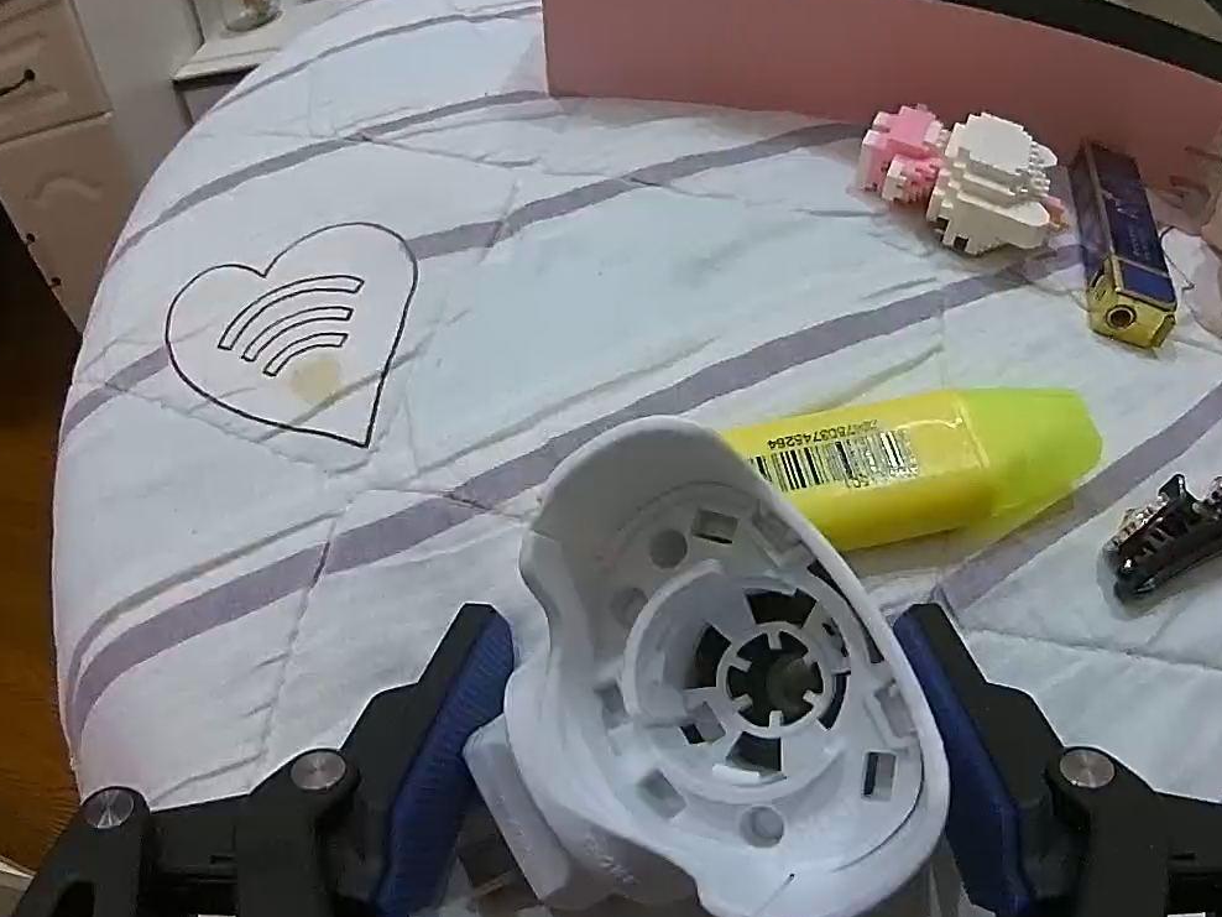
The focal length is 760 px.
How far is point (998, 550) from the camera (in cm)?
13.3
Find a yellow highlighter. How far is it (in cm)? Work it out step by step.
Position in the image: (943, 459)
Opposite edges: (906, 397), (926, 533)
Size in pixels = sqrt((926 - 906)^2 + (533 - 397)^2) = 137 px
True size ≈ 2.5 cm
Depth = focal length * true size / size in pixels = 760 * 2.5 / 137 = 13.9 cm
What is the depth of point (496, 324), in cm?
15.7
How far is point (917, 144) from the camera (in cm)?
18.5
